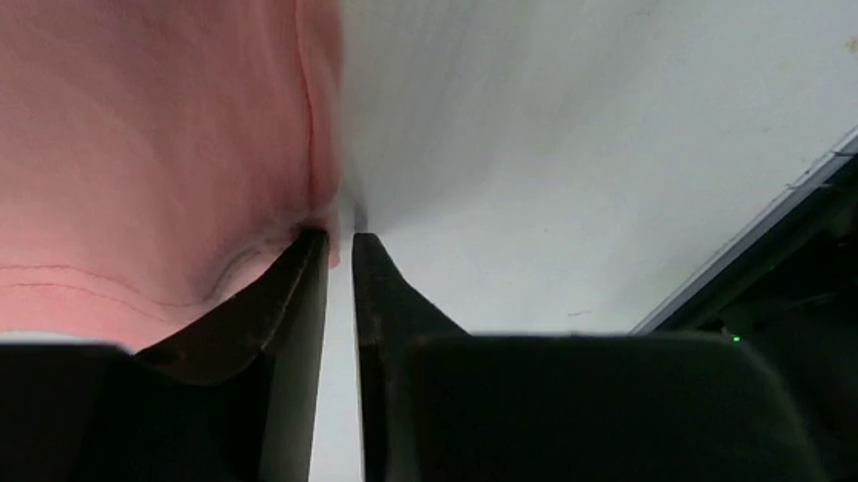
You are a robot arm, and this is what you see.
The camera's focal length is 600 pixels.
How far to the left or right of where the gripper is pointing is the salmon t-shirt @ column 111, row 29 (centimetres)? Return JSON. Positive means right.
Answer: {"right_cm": -3.4}
